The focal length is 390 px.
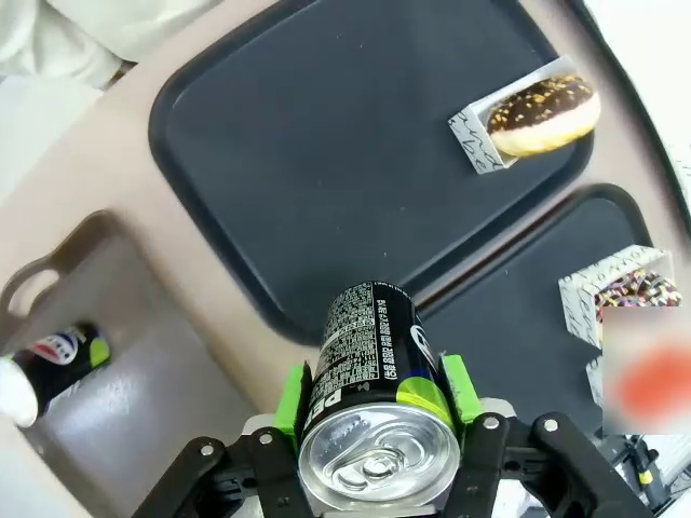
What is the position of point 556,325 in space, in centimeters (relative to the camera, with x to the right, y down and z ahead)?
(19.9, 5.7, 32.9)

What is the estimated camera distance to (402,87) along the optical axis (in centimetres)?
29.6

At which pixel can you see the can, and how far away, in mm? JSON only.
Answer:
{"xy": [373, 368], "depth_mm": 125}

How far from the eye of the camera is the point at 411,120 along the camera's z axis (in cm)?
30.0

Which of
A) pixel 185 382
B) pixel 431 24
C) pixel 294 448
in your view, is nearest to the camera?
pixel 294 448

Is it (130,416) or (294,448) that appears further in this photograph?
(130,416)

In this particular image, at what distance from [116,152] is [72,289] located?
13.3 centimetres

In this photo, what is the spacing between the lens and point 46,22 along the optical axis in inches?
10.35

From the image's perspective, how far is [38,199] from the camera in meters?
0.29

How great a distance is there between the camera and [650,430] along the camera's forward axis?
0.863 feet

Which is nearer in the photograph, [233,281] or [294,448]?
[294,448]

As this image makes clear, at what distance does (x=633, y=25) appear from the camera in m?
0.25

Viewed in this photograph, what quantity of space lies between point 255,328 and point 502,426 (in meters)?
0.25

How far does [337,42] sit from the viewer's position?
29.0cm

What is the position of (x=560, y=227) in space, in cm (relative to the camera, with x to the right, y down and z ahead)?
(19.5, -3.4, 31.6)

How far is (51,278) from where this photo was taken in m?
0.30

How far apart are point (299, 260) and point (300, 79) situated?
148 mm

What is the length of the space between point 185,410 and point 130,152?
23.6 cm
